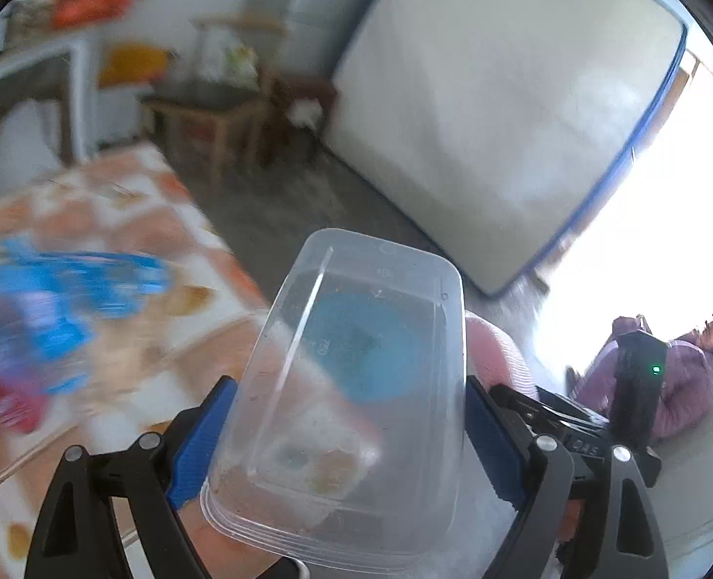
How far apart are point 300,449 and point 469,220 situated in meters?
1.296

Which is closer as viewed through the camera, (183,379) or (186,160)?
(183,379)

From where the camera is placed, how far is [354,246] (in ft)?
0.519

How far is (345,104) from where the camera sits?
1424 mm

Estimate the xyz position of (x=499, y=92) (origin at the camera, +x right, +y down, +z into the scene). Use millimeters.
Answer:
(589, -808, 932)

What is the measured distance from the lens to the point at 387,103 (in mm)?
1267

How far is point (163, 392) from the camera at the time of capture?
0.195 m

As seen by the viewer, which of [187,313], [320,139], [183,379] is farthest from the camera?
[320,139]

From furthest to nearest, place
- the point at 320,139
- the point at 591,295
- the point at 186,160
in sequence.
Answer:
1. the point at 591,295
2. the point at 320,139
3. the point at 186,160

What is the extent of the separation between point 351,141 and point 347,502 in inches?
64.90

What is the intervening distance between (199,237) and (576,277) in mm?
2231

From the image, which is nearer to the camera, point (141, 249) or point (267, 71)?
point (141, 249)

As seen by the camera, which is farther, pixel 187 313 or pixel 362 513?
pixel 187 313

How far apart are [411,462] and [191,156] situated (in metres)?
1.468

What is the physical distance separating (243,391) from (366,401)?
0.161 ft

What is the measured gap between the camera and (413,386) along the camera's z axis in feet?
0.393

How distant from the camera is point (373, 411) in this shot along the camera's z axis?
11.3cm

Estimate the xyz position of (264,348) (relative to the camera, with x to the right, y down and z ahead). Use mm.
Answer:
(-38, 24, 119)

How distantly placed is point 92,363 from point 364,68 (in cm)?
166.7

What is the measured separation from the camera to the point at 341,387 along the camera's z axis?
0.117 m

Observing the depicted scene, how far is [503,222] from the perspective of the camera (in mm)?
1140

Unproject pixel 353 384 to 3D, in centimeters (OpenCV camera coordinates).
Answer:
(-0.1, 3.9, 11.8)

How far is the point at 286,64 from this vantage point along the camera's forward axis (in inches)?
50.07
